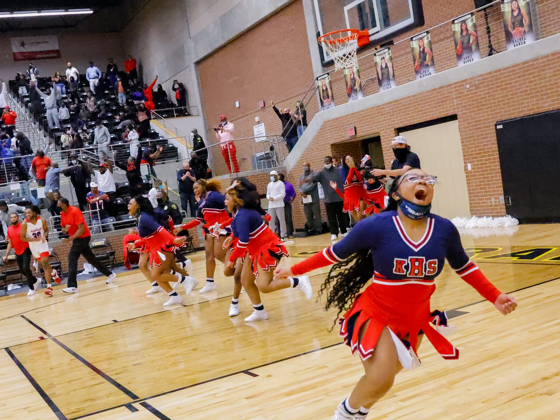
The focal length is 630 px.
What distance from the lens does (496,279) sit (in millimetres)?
7649

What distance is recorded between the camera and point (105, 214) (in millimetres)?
17175

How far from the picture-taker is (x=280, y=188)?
16.7 metres

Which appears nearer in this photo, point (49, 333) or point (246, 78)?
point (49, 333)

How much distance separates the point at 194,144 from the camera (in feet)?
70.7

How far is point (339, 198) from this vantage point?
51.5 ft

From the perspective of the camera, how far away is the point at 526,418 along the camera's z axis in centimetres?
364

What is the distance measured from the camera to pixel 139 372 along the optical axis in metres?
5.72

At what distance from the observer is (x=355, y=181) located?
43.0 ft

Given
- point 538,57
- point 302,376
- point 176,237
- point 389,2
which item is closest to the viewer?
point 302,376

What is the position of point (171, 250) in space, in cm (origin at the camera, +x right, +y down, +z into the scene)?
(-168, 63, 959)

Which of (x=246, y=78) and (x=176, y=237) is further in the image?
(x=246, y=78)

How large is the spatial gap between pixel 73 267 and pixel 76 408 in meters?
7.94

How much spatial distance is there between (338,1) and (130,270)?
8.79 metres

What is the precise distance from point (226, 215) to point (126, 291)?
4242mm

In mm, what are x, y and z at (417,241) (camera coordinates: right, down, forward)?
(702, 166, 3334)

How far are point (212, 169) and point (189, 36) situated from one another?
6891 millimetres

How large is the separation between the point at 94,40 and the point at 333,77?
18.1 m

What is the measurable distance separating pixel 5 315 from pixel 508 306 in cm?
980

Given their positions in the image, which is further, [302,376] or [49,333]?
[49,333]

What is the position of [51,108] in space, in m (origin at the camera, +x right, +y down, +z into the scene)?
(-8.53, -3.79, 23.07)

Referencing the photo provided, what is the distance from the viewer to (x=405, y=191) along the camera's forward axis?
336 cm

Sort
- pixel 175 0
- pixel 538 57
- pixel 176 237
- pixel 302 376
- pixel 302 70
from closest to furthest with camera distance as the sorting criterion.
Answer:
1. pixel 302 376
2. pixel 176 237
3. pixel 538 57
4. pixel 302 70
5. pixel 175 0
